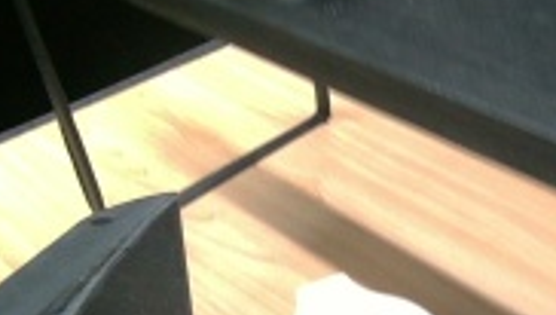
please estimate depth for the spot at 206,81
60.2 centimetres

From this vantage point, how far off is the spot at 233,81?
59.8 centimetres

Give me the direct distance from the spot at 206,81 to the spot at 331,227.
22.8 centimetres

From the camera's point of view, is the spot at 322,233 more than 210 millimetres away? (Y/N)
Y

